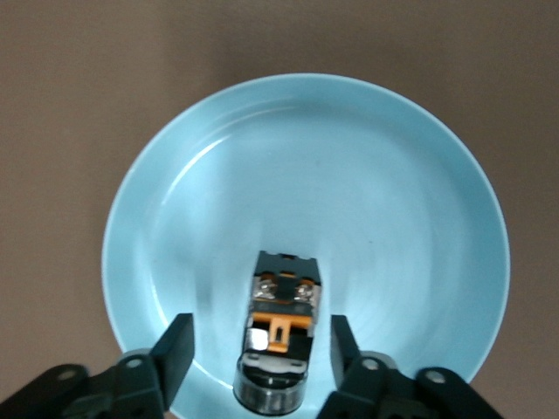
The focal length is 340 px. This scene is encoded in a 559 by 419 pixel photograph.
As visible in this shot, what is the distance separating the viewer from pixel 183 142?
15.0 cm

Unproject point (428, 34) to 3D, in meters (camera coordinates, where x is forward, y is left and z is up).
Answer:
(0.152, -0.066, 0.081)

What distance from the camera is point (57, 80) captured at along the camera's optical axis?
0.528 feet

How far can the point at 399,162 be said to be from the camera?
154 mm

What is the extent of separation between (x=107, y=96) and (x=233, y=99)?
0.066m

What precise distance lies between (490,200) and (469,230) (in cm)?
1.8

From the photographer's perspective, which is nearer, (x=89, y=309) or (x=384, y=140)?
(x=384, y=140)

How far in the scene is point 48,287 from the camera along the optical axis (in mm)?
180

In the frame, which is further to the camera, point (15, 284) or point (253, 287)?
point (15, 284)

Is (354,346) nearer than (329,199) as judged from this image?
Yes

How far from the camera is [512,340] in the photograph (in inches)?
6.94

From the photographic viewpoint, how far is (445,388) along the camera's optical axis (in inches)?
3.91

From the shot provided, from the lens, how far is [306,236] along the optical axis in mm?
163

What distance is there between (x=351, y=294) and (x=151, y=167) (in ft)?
0.369

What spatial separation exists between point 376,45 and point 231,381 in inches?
7.12

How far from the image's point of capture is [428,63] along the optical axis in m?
0.154

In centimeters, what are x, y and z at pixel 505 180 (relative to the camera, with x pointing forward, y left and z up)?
(16.2, -10.8, 1.6)
